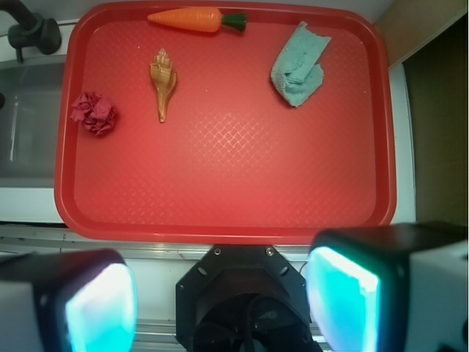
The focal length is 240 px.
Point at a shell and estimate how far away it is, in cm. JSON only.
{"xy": [163, 78], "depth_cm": 27.4}
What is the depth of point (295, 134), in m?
0.298
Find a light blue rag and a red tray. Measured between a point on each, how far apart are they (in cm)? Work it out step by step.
Light blue rag: at (297, 64), depth ≈ 28.3 cm
Red tray: at (242, 205), depth ≈ 29.0 cm
Difference in the image plane ≈ 18.1 cm
Depth difference = 29.0 − 28.3 = 0.7 cm
Straight-line distance = √(difference in the image plane² + depth difference²) = √(18.1² + 0.7²) = 18.1 cm
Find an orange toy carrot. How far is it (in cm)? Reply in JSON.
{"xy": [191, 19], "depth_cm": 28.8}
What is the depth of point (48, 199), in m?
0.289
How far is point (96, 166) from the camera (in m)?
0.289
